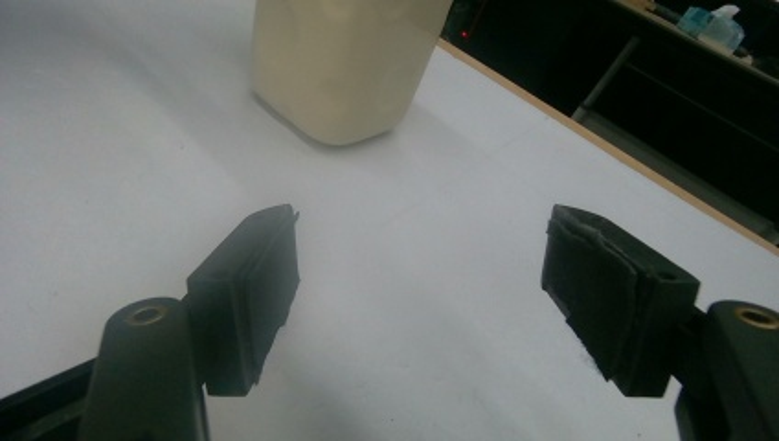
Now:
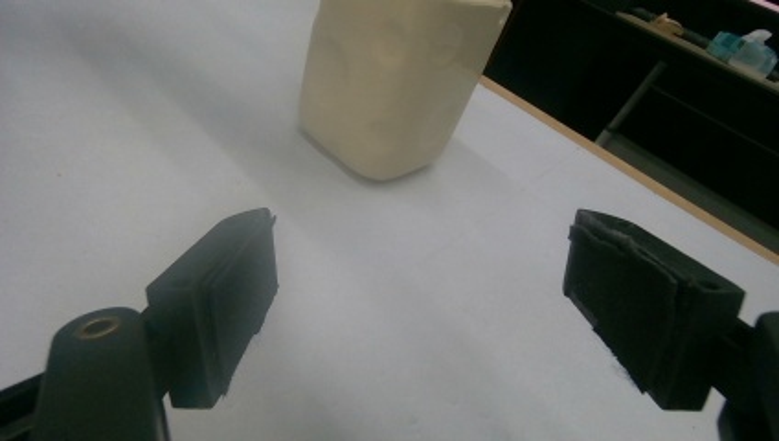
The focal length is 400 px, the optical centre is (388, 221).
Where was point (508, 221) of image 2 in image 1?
[471, 189]
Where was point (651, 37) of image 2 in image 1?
[624, 11]
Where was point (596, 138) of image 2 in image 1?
[572, 114]
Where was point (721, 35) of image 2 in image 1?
[691, 11]
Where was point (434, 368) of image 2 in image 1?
[386, 336]
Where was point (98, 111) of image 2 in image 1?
[17, 68]
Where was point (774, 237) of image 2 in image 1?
[736, 211]
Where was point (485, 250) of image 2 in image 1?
[447, 218]
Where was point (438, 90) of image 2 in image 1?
[393, 48]
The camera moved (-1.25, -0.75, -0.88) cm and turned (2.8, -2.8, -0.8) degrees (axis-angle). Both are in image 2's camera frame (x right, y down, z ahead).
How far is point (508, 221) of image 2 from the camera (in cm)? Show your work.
Match in image 1: (471, 189)
Lens distortion: small
Corrected for the turn = (471, 189) rotated by (-2.8, 2.8, 0.8) degrees = (492, 210)
Disparity in x = 492 - 508 = -16 px
Pixels from centre = 492 - 388 = 104 px
Depth = (focal length × move right - pixels from centre × move ahead) / disparity = (400 × (-1.25) - 104 × (-0.88)) / (-16) = (-500 - (-91.52)) / (-16) = -408.48 / (-16) = 25.5 cm
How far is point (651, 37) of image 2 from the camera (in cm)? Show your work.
Match in image 1: (624, 11)
Lens distortion: small
Corrected for the turn = (624, 11) rotated by (-2.8, 2.8, 0.8) degrees = (648, 33)
Disparity in y = 33 - 37 = -4 px, too small to triangulate
Estimated depth ≈ 90.8 cm
